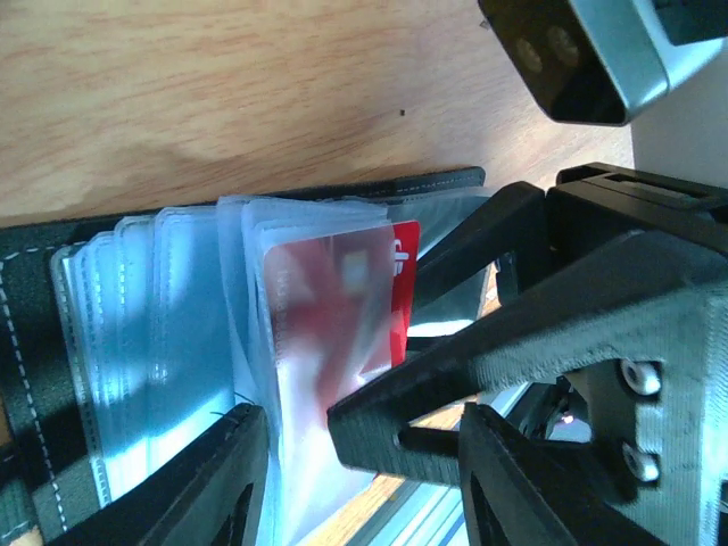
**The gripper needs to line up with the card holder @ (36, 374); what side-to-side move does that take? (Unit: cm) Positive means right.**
-6.1

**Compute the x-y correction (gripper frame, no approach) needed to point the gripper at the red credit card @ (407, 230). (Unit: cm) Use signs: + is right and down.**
[+1.0, -3.6]

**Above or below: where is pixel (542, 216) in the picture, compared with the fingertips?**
above

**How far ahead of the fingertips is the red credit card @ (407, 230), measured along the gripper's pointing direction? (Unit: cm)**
2.4

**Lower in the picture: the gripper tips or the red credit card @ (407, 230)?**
the gripper tips

